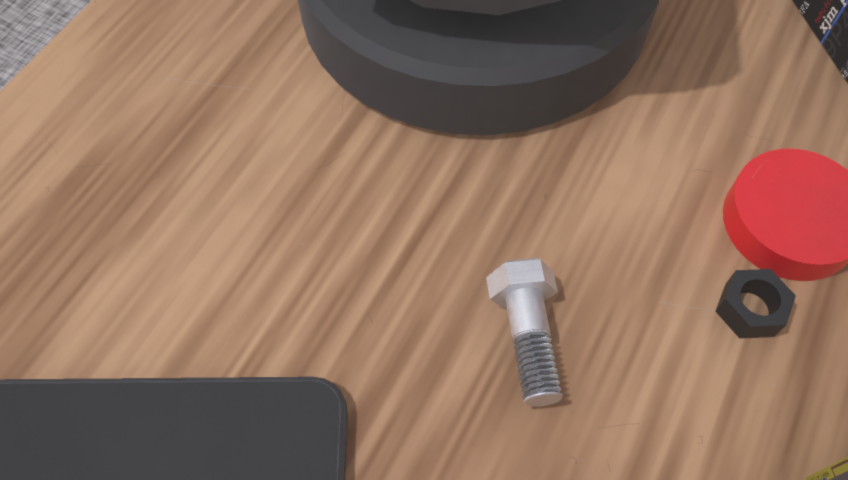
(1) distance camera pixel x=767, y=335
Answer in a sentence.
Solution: In camera coordinates, pixel x=767, y=335 has a depth of 24.6cm.
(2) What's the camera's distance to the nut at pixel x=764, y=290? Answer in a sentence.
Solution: The distance from the camera to the nut at pixel x=764, y=290 is 25.0cm.
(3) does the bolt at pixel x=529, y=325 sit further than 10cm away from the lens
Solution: Yes
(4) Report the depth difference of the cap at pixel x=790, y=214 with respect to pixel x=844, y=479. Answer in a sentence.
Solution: Compared with pixel x=844, y=479, the cap at pixel x=790, y=214 is farther from the lens by 4.9cm.
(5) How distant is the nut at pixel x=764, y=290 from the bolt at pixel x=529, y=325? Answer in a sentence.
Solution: From the bolt at pixel x=529, y=325 to the nut at pixel x=764, y=290 it is 8.0cm.
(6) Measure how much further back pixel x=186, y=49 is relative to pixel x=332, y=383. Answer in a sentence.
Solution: From the camera, pixel x=186, y=49 is more distant than pixel x=332, y=383 by 7.3cm.
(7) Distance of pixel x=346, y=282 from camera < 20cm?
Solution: No
